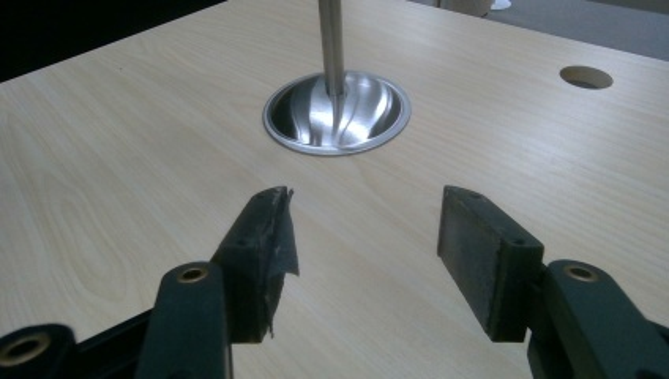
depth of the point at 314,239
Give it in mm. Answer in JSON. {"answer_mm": 248}
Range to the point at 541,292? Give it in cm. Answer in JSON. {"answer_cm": 6.9}
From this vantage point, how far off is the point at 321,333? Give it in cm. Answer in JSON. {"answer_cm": 20.3}
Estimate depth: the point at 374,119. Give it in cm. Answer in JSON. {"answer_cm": 32.9}
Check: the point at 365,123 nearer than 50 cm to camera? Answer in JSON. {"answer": true}
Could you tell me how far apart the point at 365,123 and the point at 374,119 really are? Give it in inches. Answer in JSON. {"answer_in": 0.5}
